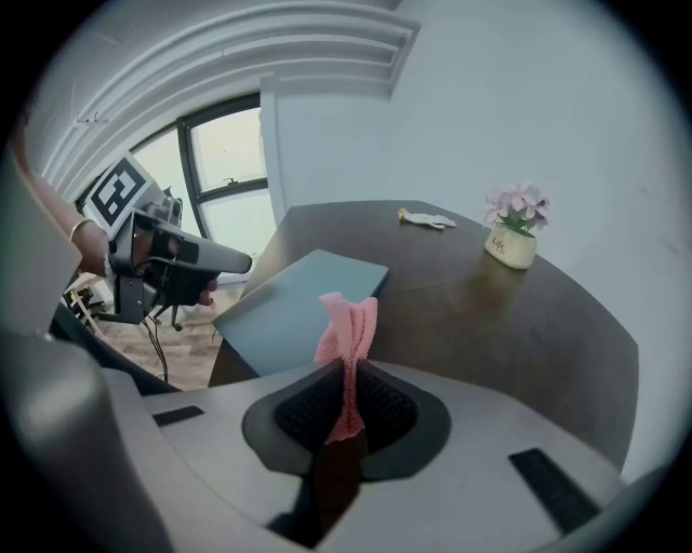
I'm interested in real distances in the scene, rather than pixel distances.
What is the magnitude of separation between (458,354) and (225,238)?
229.9 cm

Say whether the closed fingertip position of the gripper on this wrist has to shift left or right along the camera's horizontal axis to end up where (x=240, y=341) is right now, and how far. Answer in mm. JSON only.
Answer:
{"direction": "left", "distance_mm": 112}

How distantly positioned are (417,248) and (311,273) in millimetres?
247

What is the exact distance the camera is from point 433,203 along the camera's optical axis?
88.8cm

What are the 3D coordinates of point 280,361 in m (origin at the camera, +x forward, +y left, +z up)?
(0.142, 0.065, -0.077)

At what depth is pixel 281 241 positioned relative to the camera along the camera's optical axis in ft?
1.354

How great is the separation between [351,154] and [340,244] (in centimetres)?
133.7

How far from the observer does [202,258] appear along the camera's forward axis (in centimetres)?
13.1

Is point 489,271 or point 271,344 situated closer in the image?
point 271,344

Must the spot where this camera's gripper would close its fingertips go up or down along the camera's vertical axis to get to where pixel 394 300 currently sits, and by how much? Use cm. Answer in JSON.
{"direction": "up", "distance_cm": 2.5}

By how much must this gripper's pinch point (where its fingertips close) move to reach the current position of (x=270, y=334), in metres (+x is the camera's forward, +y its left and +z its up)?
(0.060, 0.079, -0.006)

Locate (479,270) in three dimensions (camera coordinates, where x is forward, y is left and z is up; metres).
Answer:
(0.286, -0.268, 0.021)

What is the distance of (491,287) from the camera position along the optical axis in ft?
0.783

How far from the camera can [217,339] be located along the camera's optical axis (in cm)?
105.8

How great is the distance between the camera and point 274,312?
19.3 cm

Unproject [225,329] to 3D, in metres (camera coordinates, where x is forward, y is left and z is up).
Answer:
(0.167, 0.148, -0.059)

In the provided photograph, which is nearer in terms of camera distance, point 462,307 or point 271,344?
point 271,344

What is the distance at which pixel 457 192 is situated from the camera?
2.246ft

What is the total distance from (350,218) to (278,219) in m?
1.189

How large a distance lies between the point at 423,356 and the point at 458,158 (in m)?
0.945

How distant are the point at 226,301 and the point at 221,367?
1693 millimetres

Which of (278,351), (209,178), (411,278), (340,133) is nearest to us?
(278,351)

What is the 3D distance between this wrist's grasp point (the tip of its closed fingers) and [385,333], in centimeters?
8.7

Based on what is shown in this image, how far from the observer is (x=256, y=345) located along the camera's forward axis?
155 mm

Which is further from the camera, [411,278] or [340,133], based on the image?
[340,133]

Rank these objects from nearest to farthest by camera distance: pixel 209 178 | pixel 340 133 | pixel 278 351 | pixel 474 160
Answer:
pixel 278 351
pixel 474 160
pixel 340 133
pixel 209 178

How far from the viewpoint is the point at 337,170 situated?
4.268 ft
